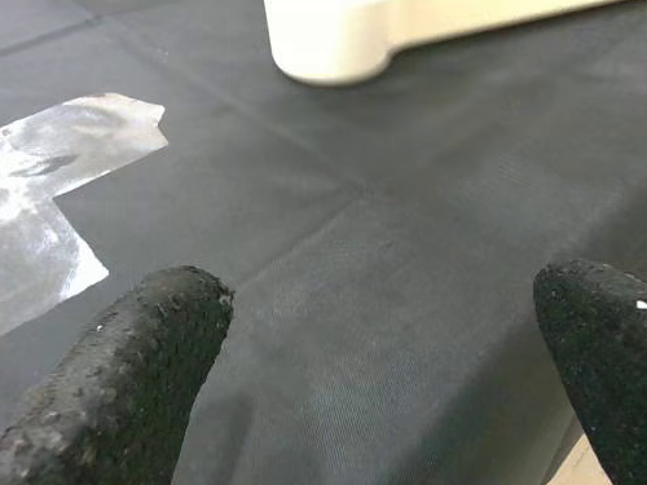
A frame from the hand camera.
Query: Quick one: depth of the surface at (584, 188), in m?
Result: 0.194
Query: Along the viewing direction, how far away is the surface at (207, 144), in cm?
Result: 21.4
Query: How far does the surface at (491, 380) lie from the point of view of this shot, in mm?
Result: 148
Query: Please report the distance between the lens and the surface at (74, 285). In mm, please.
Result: 167
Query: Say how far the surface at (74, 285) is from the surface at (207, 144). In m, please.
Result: 0.078
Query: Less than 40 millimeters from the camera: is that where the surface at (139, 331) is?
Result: No.
